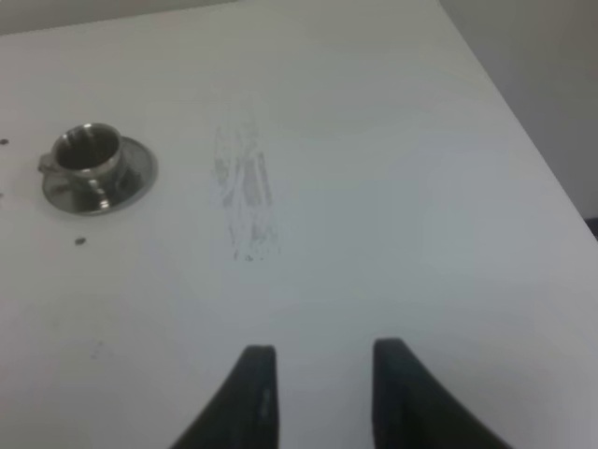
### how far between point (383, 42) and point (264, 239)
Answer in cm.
My estimate is 29.5 cm.

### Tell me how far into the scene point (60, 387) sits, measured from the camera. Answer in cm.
Depth: 36.9 cm.

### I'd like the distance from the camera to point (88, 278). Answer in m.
About 0.425 m from the camera.

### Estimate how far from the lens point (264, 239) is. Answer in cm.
44.3 cm or so.

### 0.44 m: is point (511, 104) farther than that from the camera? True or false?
True.

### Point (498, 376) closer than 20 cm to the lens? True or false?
False.

